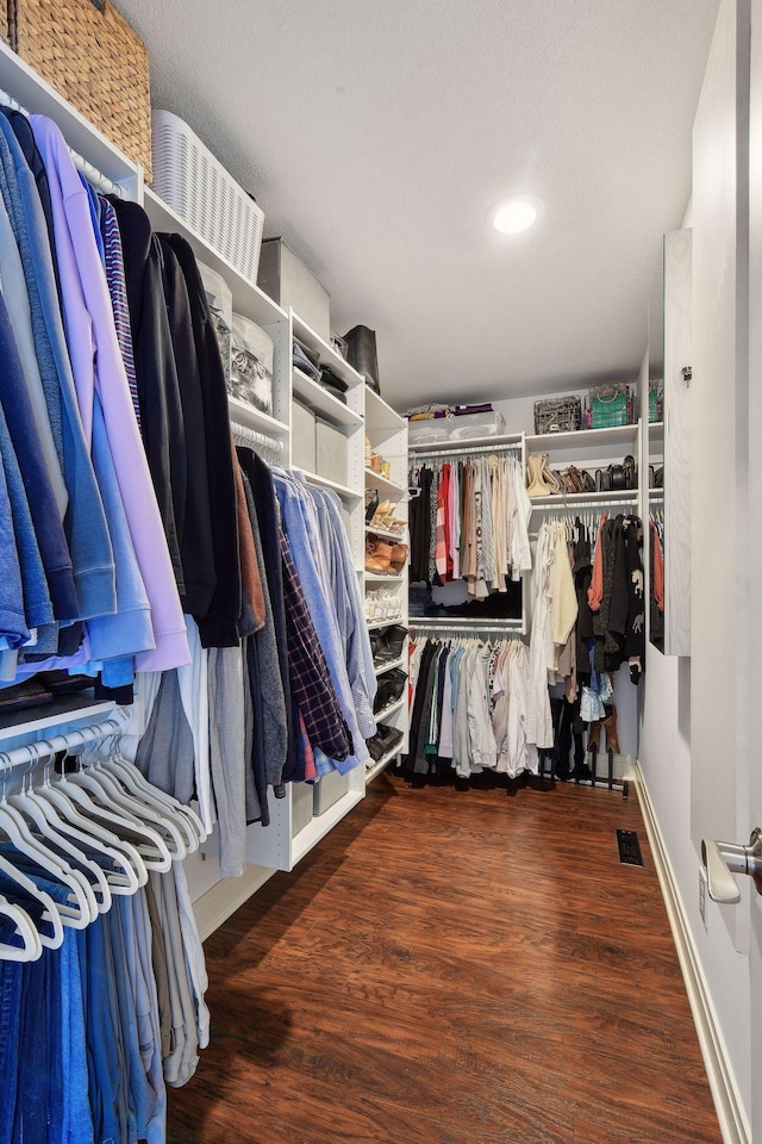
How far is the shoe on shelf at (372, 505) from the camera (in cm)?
286.6
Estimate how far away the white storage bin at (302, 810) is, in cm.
191.4
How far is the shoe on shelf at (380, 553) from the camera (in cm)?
285.9
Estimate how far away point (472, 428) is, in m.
3.420
